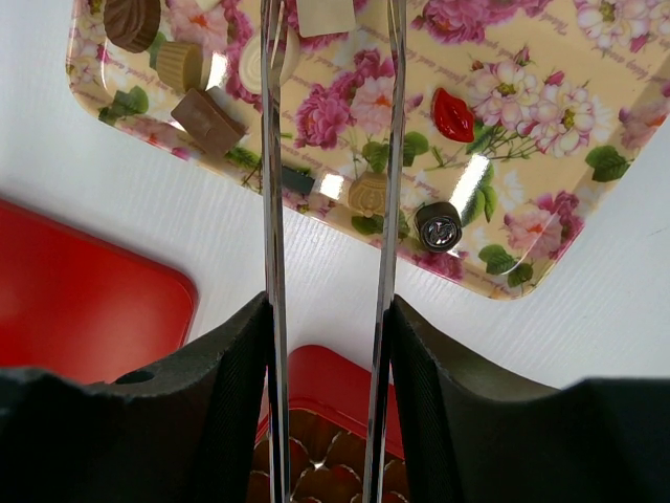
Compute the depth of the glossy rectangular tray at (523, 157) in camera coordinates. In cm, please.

22.8 cm or so.

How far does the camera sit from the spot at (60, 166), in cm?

The spot at (60, 166) sits about 25.7 cm away.

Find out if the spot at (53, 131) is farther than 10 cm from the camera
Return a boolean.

true

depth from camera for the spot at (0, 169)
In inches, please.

The spot at (0, 169) sits about 10.3 in away.

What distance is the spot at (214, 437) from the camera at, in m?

About 0.071 m from the camera.

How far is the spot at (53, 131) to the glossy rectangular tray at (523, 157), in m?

Somewhere around 0.280 m.

